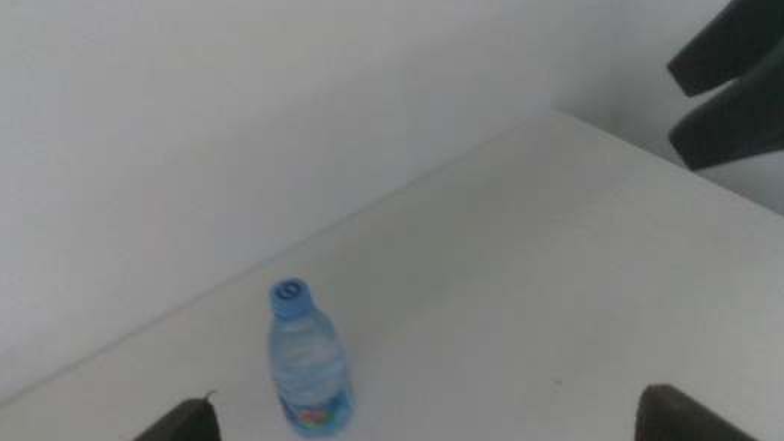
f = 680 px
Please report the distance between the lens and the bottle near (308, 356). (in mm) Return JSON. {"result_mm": 539}
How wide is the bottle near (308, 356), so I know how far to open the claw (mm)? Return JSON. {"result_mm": 62}
